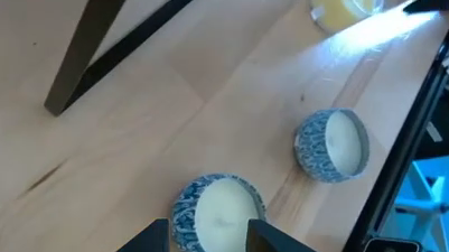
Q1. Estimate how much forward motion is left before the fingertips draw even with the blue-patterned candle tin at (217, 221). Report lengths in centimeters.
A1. 11.1

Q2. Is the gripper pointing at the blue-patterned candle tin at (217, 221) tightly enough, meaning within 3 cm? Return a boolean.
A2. false

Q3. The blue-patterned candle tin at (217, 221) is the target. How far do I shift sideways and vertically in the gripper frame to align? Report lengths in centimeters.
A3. right: 1.8 / down: 5.3

